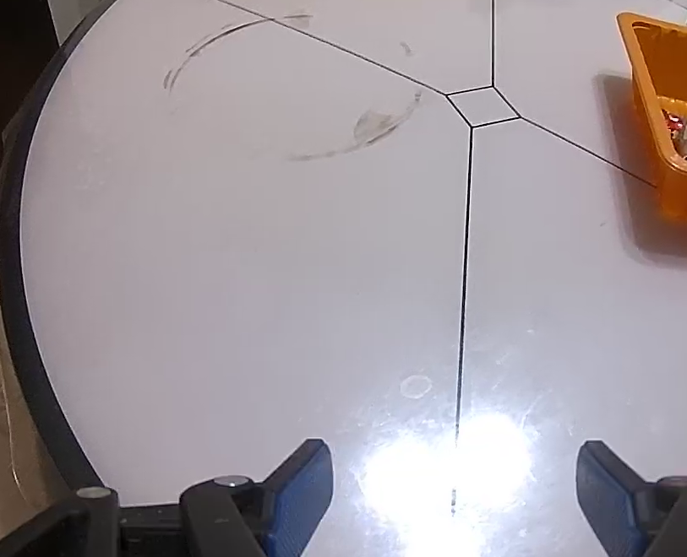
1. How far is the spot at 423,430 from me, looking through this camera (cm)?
Approximately 31.5 centimeters.
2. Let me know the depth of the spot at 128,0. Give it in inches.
Approximately 23.7 inches.
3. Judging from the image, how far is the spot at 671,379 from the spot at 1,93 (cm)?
Approximately 202.0 centimeters.
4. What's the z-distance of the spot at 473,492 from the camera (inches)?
Approximately 11.5 inches.
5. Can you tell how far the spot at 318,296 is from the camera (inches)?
Approximately 14.4 inches.
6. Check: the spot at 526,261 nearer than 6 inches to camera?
No.
